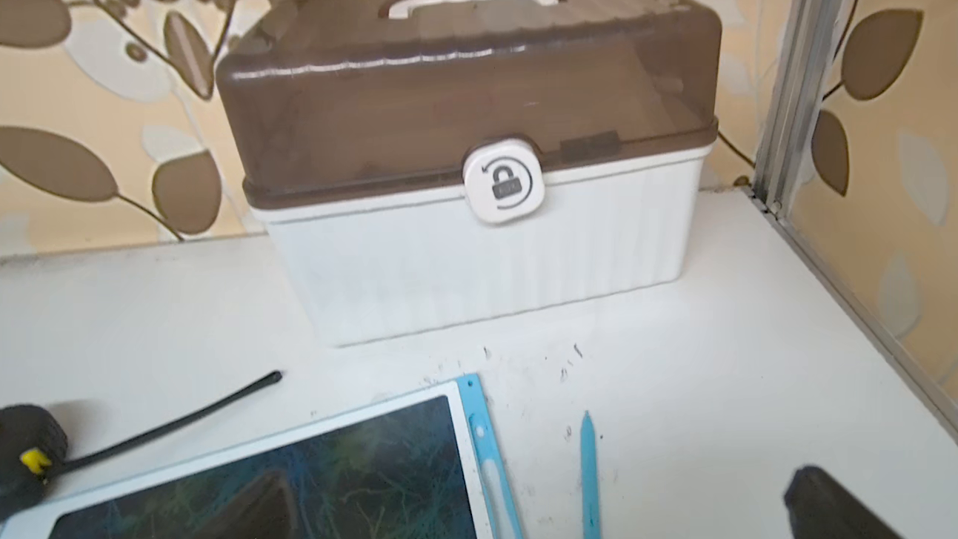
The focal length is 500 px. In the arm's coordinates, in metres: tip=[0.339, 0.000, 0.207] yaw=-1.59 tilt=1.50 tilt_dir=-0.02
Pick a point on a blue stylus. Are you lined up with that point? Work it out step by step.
Blue stylus: pixel (591, 521)
Spot straight below the gripper: below the picture
Offset right in the picture ≈ 0.024 m
Offset up in the picture ≈ 0.102 m
Picture right, in the arm's axes = (cos(yaw), sin(yaw)) = (cos(-1.59), sin(-1.59)) = (-0.019, -1.000)
Picture up, in the arm's axes = (-sin(yaw), cos(yaw)) = (1.000, -0.019)
Move = offset right × picture right + offset up × picture up = 0.024 × (-0.019, -1.000) + 0.102 × (1.000, -0.019) = (0.102, -0.026) m
Target = tip + move = (0.339, 0.000) + (0.102, -0.026) = (0.441, -0.026) m
Length of the move = √(0.102² + (-0.026)²) = 0.105 m
Lined up (within 0.02 m)? 0.105 ≥ 0.02, so no
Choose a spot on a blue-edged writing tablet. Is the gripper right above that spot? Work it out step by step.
Blue-edged writing tablet: pixel (398, 514)
Spot straight below the gripper: below the picture
Offset right in the picture ≈ -0.086 m
Offset up in the picture ≈ 0.109 m
Picture right, in the arm's axes = (cos(yaw), sin(yaw)) = (cos(-1.59), sin(-1.59)) = (-0.019, -1.000)
Picture up, in the arm's axes = (-sin(yaw), cos(yaw)) = (1.000, -0.019)
Move = offset right × picture right + offset up × picture up = -0.086 × (-0.019, -1.000) + 0.109 × (1.000, -0.019) = (0.111, 0.084) m
Target = tip + move = (0.339, 0.000) + (0.111, 0.084) = (0.450, 0.084) m
Length of the move = √(0.111² + 0.084²) = 0.139 m
Lined up (within 0.02 m)? 0.139 ≥ 0.02, so no
